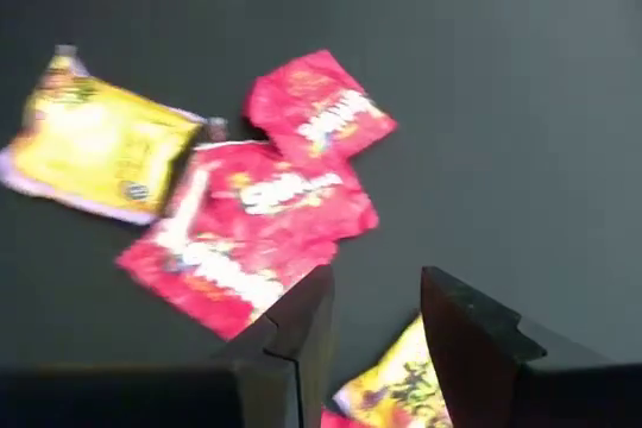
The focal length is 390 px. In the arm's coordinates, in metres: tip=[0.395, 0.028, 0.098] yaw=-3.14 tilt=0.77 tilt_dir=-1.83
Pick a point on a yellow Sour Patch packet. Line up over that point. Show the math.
Yellow Sour Patch packet: pixel (100, 140)
Where the gripper would land: (317, 320)
Offset right in the image ≈ -0.113 m
Offset up in the image ≈ 0.077 m
Image right, in the arm's axes = (cos(yaw), sin(yaw)) = (cos(-3.14), sin(-3.14)) = (-1.000, -0.002)
Image up, in the arm's axes = (-sin(yaw), cos(yaw)) = (0.002, -1.000)
Move = offset right × image right + offset up × image up = -0.113 × (-1.000, -0.002) + 0.077 × (0.002, -1.000) = (0.113, -0.077) m
Goal = tip + move = (0.395, 0.028) + (0.113, -0.077) = (0.508, -0.049) m
Distance to move = √(0.113² + (-0.077)²) = 0.137 m
Lined up already (within 0.02 m)? 0.137 ≥ 0.02, so no
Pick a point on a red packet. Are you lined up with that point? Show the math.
Red packet: pixel (318, 114)
Where the gripper would land: (317, 320)
Offset right in the image ≈ -0.006 m
Offset up in the image ≈ 0.118 m
Image right, in the arm's axes = (cos(yaw), sin(yaw)) = (cos(-3.14), sin(-3.14)) = (-1.000, -0.002)
Image up, in the arm's axes = (-sin(yaw), cos(yaw)) = (0.002, -1.000)
Move = offset right × image right + offset up × image up = -0.006 × (-1.000, -0.002) + 0.118 × (0.002, -1.000) = (0.006, -0.118) m
Goal = tip + move = (0.395, 0.028) + (0.006, -0.118) = (0.401, -0.090) m
Distance to move = √(0.006² + (-0.118)²) = 0.118 m
Lined up (within 0.02 m)? 0.118 ≥ 0.02, so no
